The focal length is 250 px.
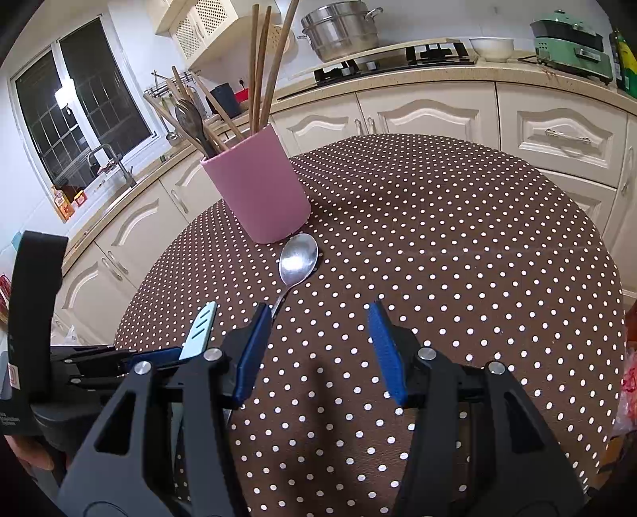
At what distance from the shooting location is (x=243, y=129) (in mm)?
1031

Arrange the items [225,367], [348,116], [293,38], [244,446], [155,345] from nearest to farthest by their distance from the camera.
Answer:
[225,367] < [244,446] < [155,345] < [348,116] < [293,38]

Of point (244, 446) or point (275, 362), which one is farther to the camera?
point (275, 362)

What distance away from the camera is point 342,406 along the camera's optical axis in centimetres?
11.3

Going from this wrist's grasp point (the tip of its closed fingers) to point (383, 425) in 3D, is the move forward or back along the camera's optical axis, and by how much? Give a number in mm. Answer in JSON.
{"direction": "back", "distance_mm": 32}

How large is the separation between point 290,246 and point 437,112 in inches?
22.30

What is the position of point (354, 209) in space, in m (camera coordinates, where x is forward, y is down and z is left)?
(0.245, -0.036, -0.034)

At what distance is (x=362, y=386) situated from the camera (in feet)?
0.390

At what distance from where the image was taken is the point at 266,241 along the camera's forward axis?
257mm

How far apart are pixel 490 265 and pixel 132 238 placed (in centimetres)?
121.0

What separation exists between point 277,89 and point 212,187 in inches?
33.32

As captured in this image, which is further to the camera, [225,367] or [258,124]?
[258,124]

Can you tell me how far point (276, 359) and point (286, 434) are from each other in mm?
53

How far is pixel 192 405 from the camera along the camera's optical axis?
5.1cm

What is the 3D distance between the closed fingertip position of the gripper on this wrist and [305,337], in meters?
0.039

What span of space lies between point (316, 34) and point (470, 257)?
979 millimetres

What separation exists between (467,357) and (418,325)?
38 millimetres

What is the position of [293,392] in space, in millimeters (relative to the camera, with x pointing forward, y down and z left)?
(129, 89, 16)

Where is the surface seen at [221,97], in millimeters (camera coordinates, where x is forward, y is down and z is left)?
(1166, -871, 578)

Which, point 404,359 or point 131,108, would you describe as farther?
point 131,108

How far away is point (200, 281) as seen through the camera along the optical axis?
0.823 ft

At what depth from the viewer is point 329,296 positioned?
176 mm

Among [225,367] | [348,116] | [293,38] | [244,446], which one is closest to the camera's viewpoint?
[225,367]

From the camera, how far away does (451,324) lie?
0.125 metres

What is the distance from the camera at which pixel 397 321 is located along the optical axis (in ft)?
0.464

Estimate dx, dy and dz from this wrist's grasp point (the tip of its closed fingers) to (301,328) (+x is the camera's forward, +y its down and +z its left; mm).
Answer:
(34, 21, 14)

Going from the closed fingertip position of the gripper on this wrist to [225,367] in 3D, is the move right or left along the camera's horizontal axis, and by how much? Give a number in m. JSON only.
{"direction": "left", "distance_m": 0.033}
